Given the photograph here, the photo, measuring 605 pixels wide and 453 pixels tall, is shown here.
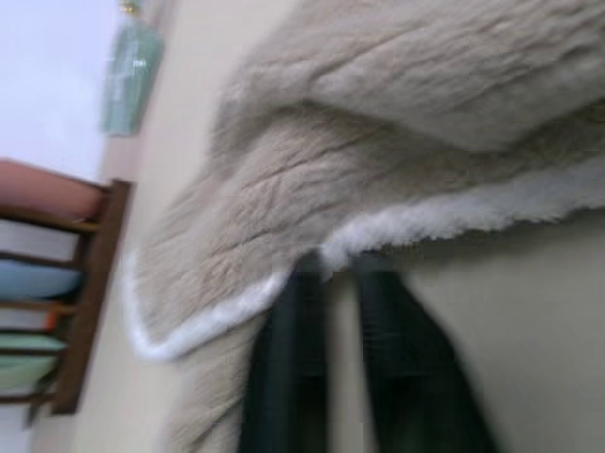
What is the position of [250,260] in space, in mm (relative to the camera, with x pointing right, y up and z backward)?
(-14, -9, -100)

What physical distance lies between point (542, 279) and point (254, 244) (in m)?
0.066

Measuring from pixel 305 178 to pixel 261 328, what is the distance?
36 mm

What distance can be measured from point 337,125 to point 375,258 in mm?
31

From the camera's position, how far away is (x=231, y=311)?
103mm

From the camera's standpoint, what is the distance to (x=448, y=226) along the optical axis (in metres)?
0.080

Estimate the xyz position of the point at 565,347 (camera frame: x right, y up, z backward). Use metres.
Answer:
(0.048, -0.022, -0.068)

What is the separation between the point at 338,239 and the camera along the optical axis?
0.298ft

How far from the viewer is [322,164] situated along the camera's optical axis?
0.285 ft

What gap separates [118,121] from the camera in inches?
17.52

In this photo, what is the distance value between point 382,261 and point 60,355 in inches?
14.25

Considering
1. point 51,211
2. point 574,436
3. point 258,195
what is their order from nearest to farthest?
point 574,436 < point 258,195 < point 51,211

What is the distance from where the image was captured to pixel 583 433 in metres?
0.063

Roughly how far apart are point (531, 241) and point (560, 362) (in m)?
0.023

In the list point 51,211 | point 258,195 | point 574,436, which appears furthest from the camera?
point 51,211

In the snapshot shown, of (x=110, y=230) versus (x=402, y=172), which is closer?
(x=402, y=172)

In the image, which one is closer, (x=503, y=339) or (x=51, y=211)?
(x=503, y=339)

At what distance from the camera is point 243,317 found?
102 millimetres

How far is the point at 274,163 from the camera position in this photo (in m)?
0.093

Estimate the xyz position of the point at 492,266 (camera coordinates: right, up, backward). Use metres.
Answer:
(0.040, -0.008, -0.078)

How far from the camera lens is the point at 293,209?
9.3 cm

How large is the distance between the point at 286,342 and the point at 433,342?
1.04 inches

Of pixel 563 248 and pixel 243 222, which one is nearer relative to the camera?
pixel 563 248
